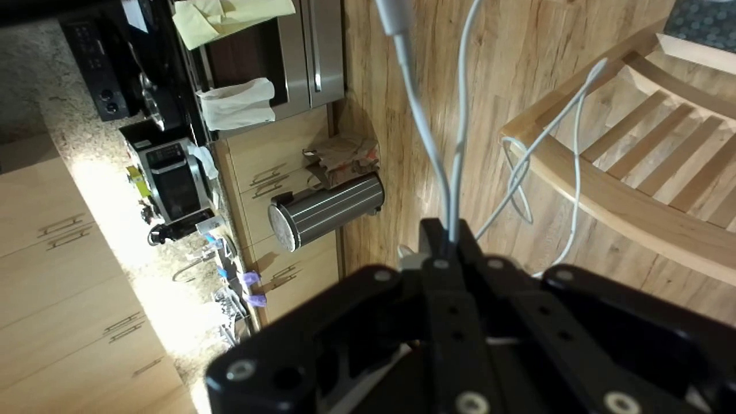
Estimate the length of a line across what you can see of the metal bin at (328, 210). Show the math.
Real size ~ 71.2 cm
Edges: (272, 229), (380, 180)
Apparent size = sqrt((380 - 272)**2 + (229 - 180)**2) = 119 px
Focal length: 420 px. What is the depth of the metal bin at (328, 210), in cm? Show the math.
Depth = focal length * real size / apparent size = 420 * 71.2 / 119 = 251.3 cm
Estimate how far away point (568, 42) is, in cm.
141.9
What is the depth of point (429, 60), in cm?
191.7
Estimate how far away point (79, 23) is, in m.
1.944
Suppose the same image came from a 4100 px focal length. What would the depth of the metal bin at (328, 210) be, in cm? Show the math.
Depth = focal length * real size / apparent size = 4100 * 71.2 / 119 = 2453.1 cm
